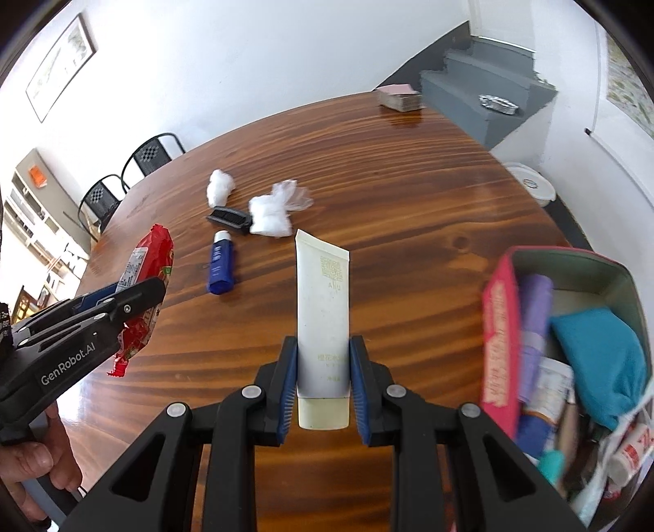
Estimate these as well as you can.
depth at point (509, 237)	22 cm.
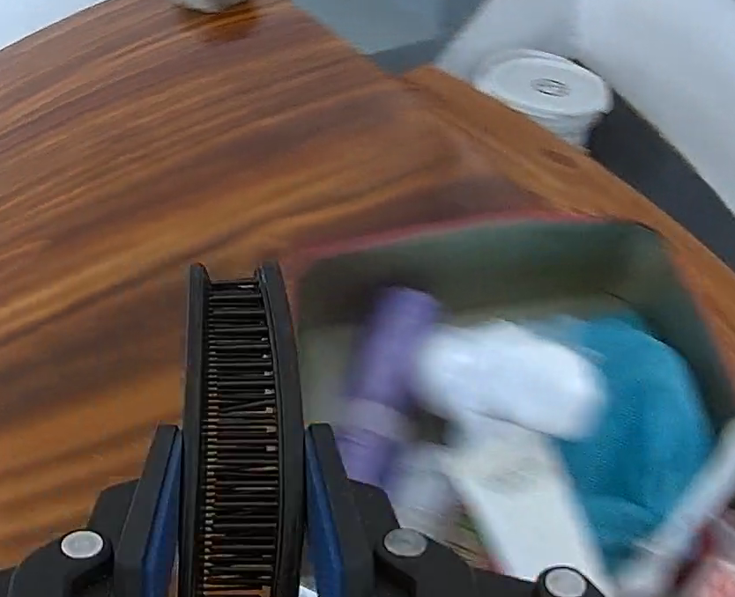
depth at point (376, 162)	35 cm.
